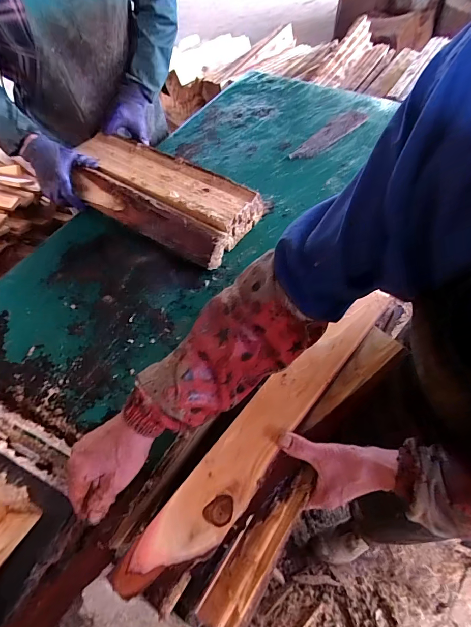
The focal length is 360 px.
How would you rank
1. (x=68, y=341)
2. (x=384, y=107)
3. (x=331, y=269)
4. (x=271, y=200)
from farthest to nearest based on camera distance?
(x=384, y=107) > (x=271, y=200) > (x=68, y=341) > (x=331, y=269)

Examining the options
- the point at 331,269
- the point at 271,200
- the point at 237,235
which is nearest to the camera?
the point at 331,269

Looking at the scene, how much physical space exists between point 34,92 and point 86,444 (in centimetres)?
81.6

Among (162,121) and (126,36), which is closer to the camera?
(126,36)

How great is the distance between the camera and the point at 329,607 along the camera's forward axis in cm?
101.1

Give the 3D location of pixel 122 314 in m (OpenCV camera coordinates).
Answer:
(-0.205, 0.001, 0.651)

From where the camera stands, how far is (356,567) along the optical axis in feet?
3.501

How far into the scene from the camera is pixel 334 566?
3.503 ft

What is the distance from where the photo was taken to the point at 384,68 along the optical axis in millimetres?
1342

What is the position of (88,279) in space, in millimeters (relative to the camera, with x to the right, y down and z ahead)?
(-286, -66, 700)

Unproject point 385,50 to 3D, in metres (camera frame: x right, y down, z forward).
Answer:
(0.574, -1.008, 1.380)

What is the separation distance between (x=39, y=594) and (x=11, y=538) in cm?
7.3

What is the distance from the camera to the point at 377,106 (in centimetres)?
100.5

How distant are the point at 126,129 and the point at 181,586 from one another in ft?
2.992

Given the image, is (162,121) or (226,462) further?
(162,121)

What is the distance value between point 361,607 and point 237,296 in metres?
1.108

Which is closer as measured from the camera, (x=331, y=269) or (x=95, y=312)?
(x=331, y=269)

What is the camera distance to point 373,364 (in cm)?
50.9

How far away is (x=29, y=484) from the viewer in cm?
47.6

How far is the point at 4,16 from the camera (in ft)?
2.174

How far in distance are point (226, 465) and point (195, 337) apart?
159 mm

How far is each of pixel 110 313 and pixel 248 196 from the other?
1.129 feet

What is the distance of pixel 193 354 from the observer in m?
0.388
